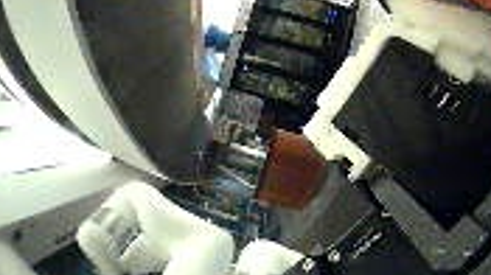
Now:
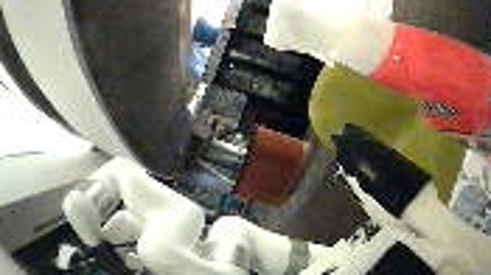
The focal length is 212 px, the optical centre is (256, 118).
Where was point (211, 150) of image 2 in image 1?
[230, 154]
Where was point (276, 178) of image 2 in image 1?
[298, 182]
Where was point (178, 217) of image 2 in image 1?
[202, 247]
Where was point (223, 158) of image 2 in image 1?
[242, 162]
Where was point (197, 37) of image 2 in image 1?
[210, 43]
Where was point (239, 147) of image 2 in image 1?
[258, 150]
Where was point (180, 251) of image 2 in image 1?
out of view
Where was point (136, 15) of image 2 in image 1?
[147, 24]
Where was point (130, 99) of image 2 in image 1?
[146, 109]
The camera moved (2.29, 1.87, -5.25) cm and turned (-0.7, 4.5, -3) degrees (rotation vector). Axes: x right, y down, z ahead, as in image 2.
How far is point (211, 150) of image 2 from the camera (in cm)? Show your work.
In image 1: (230, 154)
Lens distortion: small
Corrected for the turn = (230, 154) rotated by (0.7, -4.5, 3) degrees = (211, 150)
Disparity in x = 211 - 211 = 0 px, too small to triangulate
Depth ~ 560.1 cm
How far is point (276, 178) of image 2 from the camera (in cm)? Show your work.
In image 1: (298, 182)
Lens distortion: small
Corrected for the turn = (298, 182) rotated by (0.7, -4.5, 3) degrees = (278, 180)
Disparity in x = 278 - 276 = 2 px, too small to triangulate
Depth ~ 289.9 cm
